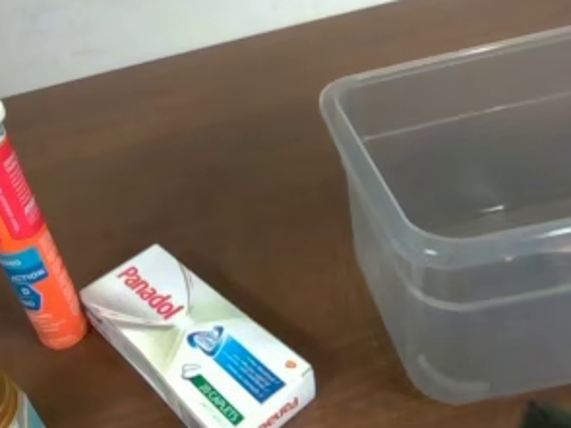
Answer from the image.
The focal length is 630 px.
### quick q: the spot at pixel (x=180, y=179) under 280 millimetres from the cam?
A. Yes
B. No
B.

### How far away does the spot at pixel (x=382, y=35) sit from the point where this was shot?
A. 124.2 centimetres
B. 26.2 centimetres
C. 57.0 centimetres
C.

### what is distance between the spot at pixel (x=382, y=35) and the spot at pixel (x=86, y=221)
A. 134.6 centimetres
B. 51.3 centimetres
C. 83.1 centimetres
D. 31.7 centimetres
D.

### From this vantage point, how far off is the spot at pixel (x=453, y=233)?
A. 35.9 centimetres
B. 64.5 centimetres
A.

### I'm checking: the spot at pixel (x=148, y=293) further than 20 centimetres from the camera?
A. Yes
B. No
A.

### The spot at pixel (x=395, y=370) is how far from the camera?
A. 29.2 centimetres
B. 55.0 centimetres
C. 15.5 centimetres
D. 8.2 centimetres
A.

